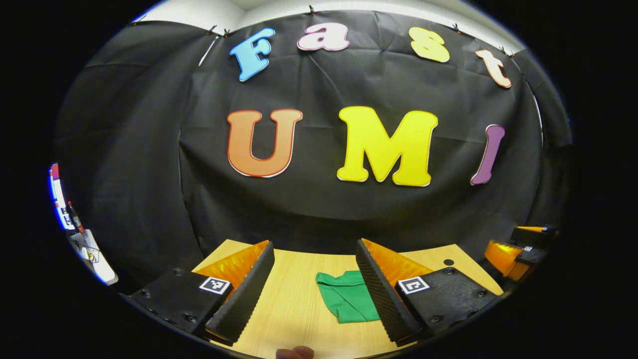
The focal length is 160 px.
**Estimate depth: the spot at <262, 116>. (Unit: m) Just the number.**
0.450

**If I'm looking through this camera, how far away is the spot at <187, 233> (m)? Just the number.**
0.500

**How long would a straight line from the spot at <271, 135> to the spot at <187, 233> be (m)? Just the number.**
0.619

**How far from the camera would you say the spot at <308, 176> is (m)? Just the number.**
0.459

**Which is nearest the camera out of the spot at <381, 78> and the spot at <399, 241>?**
spot at <381, 78>

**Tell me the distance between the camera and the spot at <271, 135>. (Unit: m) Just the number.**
0.453

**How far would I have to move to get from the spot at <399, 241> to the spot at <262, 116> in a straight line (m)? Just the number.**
0.689

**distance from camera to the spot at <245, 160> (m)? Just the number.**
0.466

